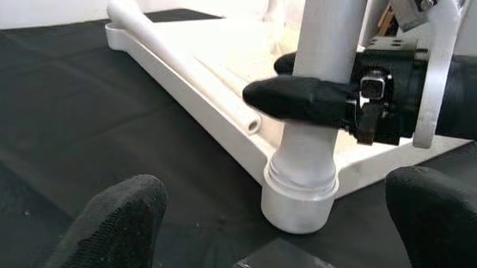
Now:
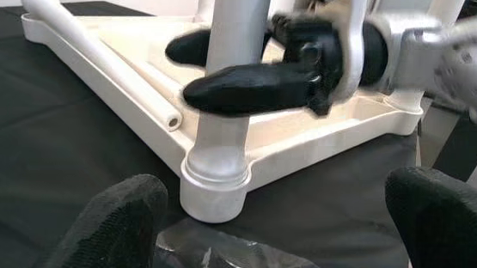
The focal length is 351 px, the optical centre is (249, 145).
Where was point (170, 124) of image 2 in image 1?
[250, 128]
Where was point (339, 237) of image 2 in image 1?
out of view
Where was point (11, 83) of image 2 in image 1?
[101, 90]
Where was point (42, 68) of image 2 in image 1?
[127, 74]
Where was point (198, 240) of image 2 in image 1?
[281, 254]
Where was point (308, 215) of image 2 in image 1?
hidden
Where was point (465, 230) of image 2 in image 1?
on the gripper
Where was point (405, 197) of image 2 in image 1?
on the gripper
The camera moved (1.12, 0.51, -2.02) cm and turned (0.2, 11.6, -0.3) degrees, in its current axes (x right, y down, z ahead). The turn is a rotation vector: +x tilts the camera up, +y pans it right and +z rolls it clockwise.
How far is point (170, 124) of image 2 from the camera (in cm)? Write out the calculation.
Match in image 1: (250, 128)
Lens distortion: small
With the camera's turn undone = (250, 128) rotated by (-0.2, -11.6, 0.3) degrees = (178, 129)
Parallax in x = 178 − 170 = 8 px, too small to triangulate
Depth by eye ≈ 34.4 cm
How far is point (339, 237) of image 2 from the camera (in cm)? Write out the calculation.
Match in image 1: out of view, so can't triangulate
Depth by eye ≈ 29.8 cm
